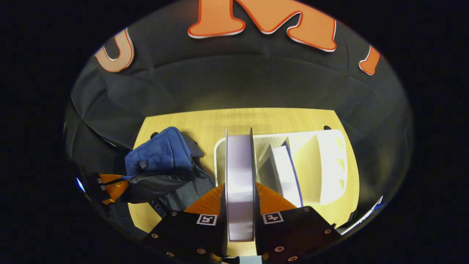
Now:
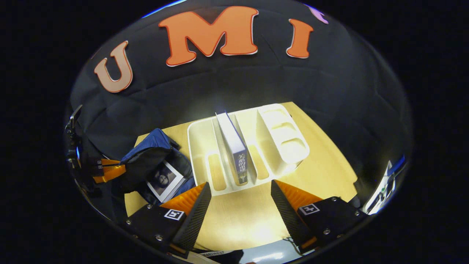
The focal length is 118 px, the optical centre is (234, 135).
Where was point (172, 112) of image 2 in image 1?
[192, 98]
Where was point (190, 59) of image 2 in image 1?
[233, 31]
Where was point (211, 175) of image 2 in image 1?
hidden
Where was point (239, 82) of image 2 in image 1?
[292, 78]
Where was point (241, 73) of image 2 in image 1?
[300, 67]
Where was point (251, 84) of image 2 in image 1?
[305, 83]
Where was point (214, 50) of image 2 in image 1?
[277, 27]
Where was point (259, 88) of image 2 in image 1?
[312, 90]
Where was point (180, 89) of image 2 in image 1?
[207, 71]
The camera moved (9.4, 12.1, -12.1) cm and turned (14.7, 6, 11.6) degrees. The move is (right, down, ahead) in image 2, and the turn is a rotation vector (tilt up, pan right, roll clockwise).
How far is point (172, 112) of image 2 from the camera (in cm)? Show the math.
Match in image 1: (192, 98)
Lens distortion: too large to triangulate
Estimated depth ≈ 54.4 cm
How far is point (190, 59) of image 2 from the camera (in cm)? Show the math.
Match in image 1: (233, 31)
Lens distortion: too large to triangulate
Estimated depth ≈ 33.1 cm
